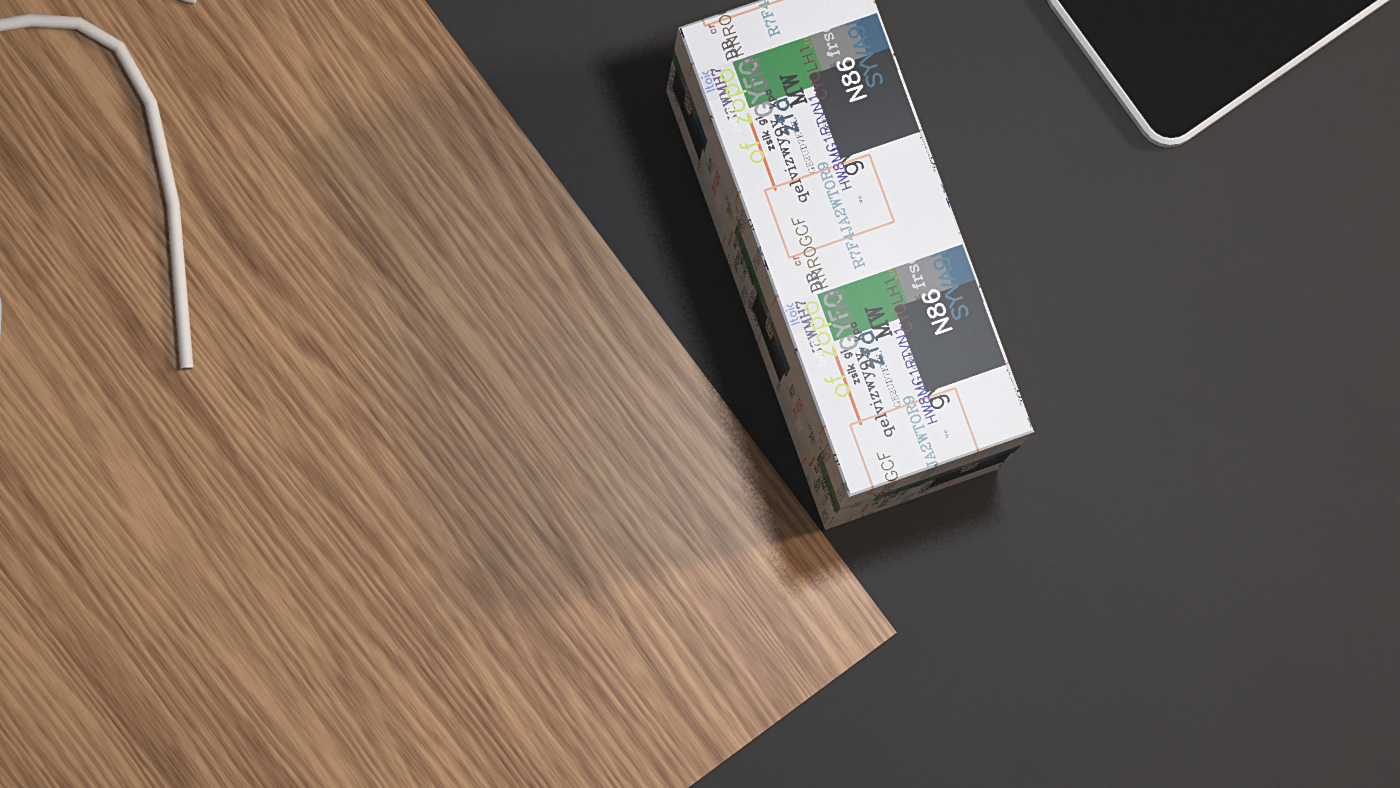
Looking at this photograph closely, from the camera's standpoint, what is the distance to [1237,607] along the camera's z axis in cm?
139.7

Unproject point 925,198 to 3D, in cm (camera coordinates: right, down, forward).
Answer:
(7.3, -6.4, 131.3)

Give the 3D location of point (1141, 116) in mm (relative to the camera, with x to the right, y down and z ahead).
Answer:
(155, -97, 1413)

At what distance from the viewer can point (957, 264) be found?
131.1 cm

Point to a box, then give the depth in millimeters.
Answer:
[844,252], 1309 millimeters

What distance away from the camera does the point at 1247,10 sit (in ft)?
4.658

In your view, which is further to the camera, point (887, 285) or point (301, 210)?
point (301, 210)

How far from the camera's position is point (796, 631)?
138.7 centimetres

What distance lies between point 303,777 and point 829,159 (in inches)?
10.96

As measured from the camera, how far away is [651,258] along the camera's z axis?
4.609ft

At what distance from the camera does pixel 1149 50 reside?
1.416 m

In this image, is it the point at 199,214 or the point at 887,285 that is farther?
the point at 199,214

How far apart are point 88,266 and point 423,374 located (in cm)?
12.2

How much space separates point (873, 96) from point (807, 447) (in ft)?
0.412

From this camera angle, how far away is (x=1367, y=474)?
1.406 metres

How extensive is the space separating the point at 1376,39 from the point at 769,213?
0.257 m

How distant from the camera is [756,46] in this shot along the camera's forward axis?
1.318 metres
